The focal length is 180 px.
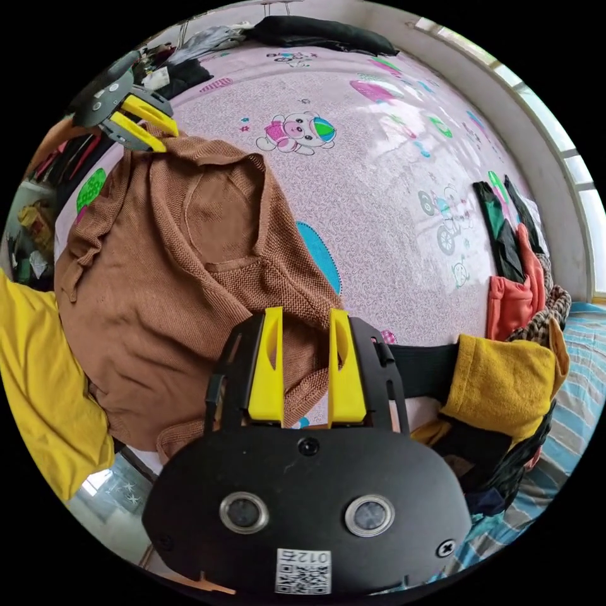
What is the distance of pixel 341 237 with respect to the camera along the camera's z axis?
0.888 feet

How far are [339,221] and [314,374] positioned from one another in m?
0.247

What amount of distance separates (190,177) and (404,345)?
1.638ft

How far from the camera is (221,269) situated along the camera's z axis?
241 mm

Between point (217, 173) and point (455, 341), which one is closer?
point (217, 173)

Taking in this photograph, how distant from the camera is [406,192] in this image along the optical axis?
27.8 centimetres

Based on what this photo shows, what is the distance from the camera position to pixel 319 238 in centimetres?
26.7

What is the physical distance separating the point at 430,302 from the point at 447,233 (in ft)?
0.565

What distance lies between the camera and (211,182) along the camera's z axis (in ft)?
0.747

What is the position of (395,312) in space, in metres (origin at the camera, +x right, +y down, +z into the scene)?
(0.167, 0.007, 0.293)

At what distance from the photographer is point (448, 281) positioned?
11.96 inches

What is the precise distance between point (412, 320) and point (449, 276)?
5.69 inches

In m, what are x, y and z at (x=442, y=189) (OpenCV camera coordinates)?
(0.343, -0.294, 0.289)

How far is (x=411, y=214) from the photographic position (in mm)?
282

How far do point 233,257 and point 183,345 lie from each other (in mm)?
161

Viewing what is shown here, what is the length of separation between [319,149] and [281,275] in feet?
0.859

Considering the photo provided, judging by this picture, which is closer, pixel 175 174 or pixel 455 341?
pixel 175 174

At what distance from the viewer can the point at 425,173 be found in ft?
0.922

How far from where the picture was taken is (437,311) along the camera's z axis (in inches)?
12.02

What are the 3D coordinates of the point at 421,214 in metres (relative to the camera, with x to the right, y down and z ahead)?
(0.244, -0.194, 0.285)
